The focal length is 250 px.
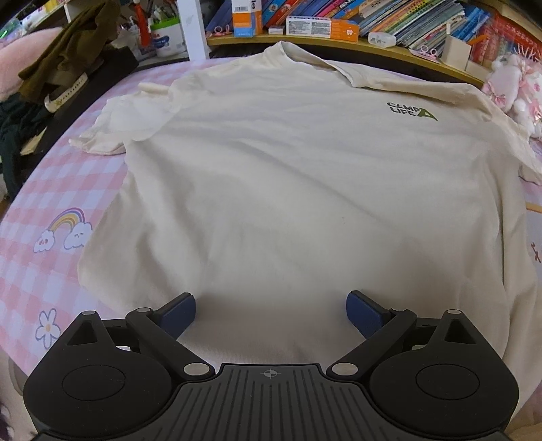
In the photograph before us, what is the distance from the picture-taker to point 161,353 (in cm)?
6.6

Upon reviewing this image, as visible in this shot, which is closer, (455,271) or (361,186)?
(455,271)

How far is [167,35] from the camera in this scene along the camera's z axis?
1.389 ft

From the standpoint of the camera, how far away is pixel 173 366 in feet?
0.201

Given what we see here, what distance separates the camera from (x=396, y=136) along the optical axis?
9.82 inches

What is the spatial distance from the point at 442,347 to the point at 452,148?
11.22 inches

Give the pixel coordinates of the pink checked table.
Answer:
[50, 190]

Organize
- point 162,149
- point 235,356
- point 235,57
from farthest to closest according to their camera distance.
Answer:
1. point 235,57
2. point 162,149
3. point 235,356

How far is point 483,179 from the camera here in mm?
211

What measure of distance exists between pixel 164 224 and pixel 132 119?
8.58 inches

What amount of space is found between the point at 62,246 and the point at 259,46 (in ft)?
1.697

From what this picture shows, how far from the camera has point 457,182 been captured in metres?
0.210

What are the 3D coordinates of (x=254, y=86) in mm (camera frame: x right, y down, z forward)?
(-24, -212, 320)

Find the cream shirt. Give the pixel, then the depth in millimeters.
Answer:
[288,190], 206 millimeters

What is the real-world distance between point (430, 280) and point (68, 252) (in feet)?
1.005

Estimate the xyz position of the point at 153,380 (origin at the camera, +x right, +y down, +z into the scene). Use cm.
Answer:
(-3.0, 3.7, 5.3)

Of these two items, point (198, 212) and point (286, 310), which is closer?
point (286, 310)

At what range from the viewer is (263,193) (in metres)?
0.204

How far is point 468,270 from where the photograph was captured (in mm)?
158
